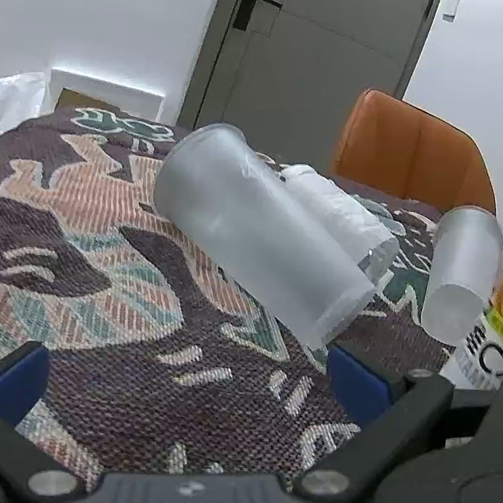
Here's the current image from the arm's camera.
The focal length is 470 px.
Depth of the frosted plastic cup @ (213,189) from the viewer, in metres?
0.291 metres
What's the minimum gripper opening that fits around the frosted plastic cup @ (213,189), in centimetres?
6.3 centimetres
